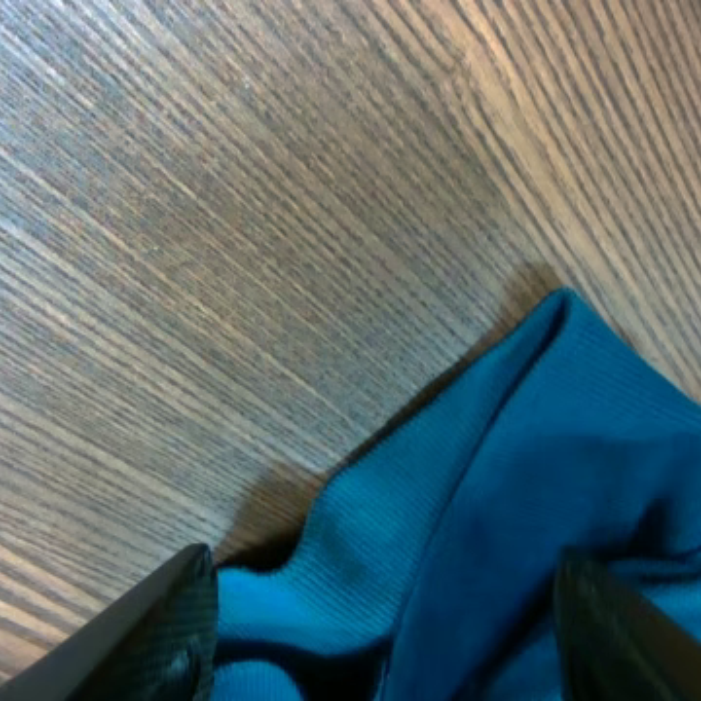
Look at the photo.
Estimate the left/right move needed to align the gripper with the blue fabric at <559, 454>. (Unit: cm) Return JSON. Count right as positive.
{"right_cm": 4.0}
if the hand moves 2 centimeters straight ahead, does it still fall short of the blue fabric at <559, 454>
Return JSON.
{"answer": true}
